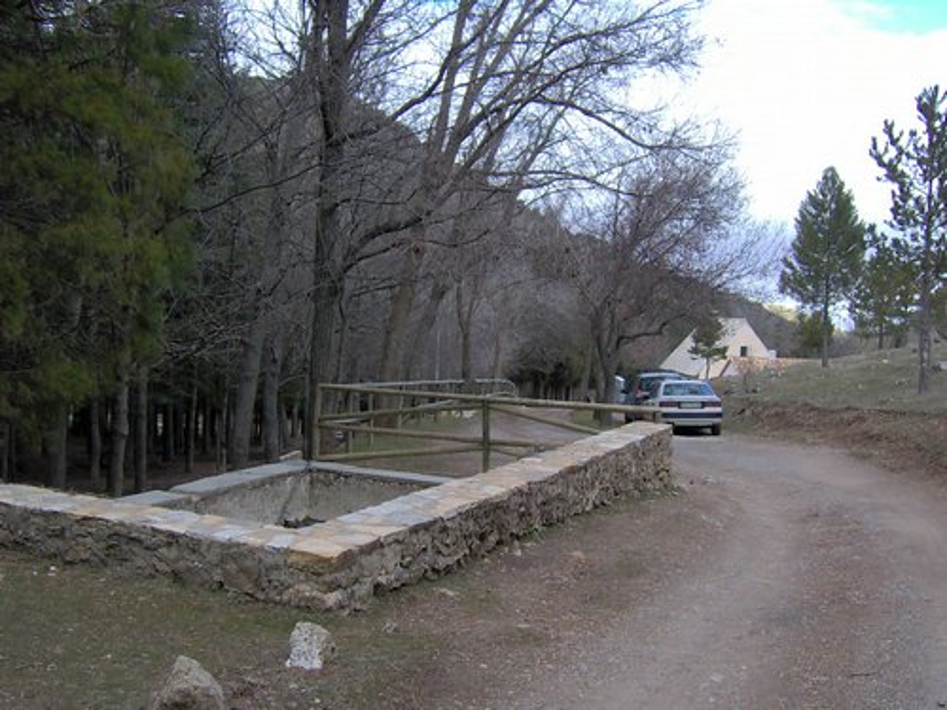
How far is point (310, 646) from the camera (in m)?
4.434
